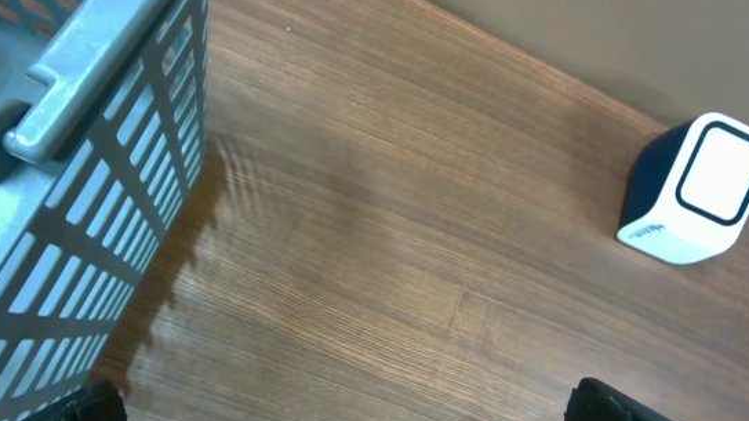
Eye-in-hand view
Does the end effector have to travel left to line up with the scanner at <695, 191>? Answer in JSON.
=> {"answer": false}
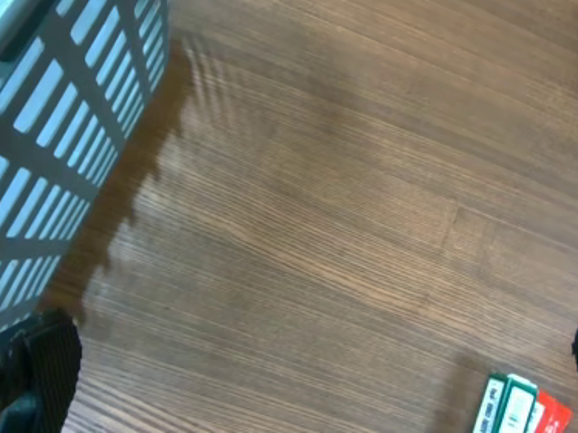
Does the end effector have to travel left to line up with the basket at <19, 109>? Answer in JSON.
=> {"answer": true}
